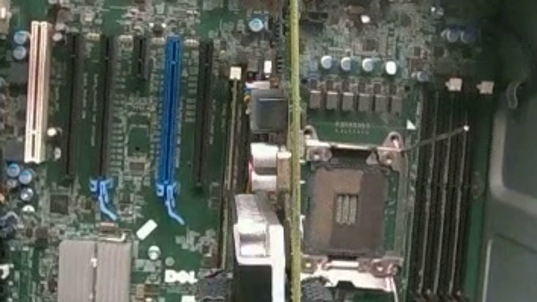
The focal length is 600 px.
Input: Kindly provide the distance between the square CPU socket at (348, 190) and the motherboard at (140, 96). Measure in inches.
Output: As the crow flies, the square CPU socket at (348, 190) to the motherboard at (140, 96) is 5.7 inches.
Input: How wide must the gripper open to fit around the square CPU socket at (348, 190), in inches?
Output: The square CPU socket at (348, 190) measures 1.9 inches across.
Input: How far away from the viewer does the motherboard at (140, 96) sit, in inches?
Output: The motherboard at (140, 96) lies at roughly 14.8 inches from the camera.
